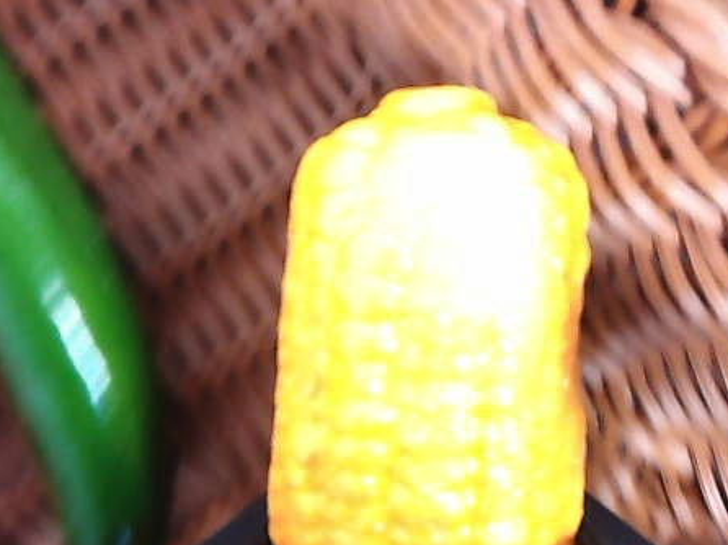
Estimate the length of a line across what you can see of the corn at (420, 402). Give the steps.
True span ≈ 3.8 cm
Edge pixels: (275, 399), (581, 406)
Span in pixels = sqrt((581 - 275)^2 + (406 - 399)^2) = 306 px
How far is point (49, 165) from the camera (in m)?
0.12
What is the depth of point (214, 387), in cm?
14.2
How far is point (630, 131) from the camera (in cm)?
10.8
